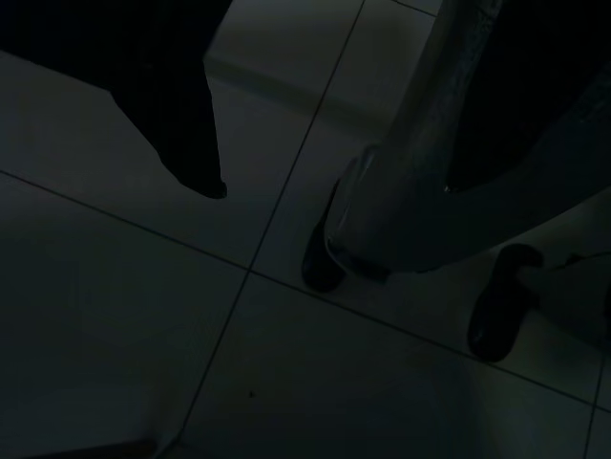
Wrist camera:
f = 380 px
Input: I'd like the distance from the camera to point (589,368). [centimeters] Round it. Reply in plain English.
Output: The camera is separated from point (589,368) by 55 centimeters.
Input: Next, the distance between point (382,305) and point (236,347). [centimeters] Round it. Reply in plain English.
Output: The straight-line distance between point (382,305) and point (236,347) is 22 centimeters.
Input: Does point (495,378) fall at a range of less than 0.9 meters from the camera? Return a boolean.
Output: true
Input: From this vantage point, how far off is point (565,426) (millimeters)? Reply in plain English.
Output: The depth of point (565,426) is 534 millimeters.
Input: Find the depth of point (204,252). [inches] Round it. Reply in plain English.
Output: Point (204,252) appears at a camera distance of 22 inches.
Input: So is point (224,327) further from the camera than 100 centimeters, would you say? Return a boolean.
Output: false
